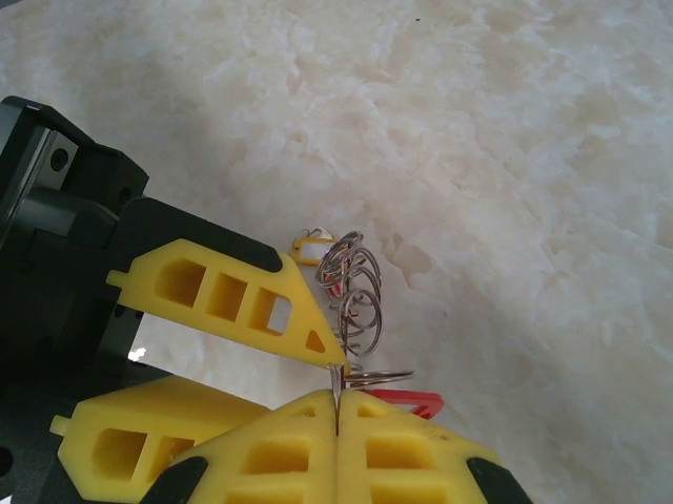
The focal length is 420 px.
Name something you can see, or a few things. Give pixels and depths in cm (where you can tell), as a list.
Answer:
- table (505, 158): 34.2 cm
- yellow tag (306, 244): 31.8 cm
- keyring (335, 383)

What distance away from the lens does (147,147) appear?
0.377 m

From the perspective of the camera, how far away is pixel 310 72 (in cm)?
39.9

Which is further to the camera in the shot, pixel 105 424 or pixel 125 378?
pixel 125 378

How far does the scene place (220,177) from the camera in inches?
14.01

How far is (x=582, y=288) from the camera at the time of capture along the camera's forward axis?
292 millimetres

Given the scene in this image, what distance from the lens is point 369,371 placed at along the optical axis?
0.918 feet

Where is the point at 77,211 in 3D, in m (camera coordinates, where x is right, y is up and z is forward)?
(-0.061, 0.011, 0.096)

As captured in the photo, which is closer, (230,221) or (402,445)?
(402,445)

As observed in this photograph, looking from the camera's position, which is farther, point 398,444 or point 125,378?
point 125,378

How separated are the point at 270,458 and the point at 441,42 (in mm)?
426

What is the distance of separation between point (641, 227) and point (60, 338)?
1.196 feet

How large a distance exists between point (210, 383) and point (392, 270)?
15.2 centimetres

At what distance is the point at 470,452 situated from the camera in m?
0.065

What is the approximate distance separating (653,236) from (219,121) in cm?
37.0

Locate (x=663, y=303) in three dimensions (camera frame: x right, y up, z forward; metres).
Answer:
(0.226, -0.033, 0.283)

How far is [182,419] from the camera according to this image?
0.098 metres

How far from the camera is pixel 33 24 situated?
0.465 metres
